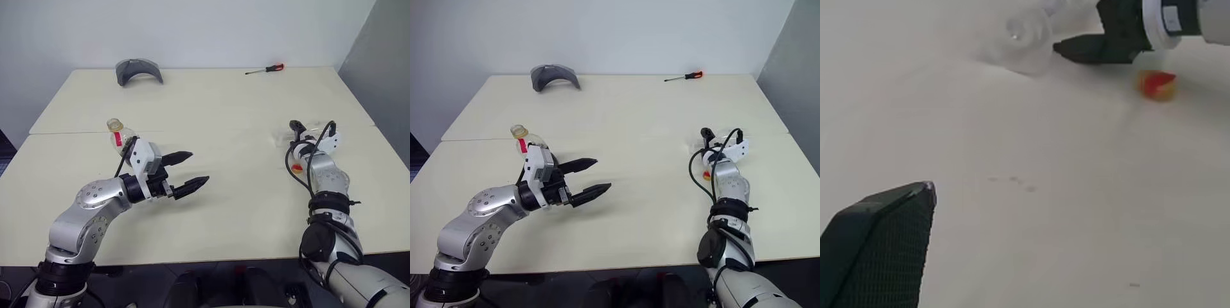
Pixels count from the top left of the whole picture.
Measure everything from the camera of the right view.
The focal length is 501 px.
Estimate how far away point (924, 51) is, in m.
0.41
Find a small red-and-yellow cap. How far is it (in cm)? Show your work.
Pixel: (1159, 85)
Opposite edges: (1136, 85), (1176, 85)
Apparent span = 1176 - 1136 = 40 px
True span ~ 3.1 cm
Distance from the camera = focal length * true span / apparent span = 501 * 3.1 / 40 = 38.8 cm
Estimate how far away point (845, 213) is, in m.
0.08
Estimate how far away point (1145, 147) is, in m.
0.34
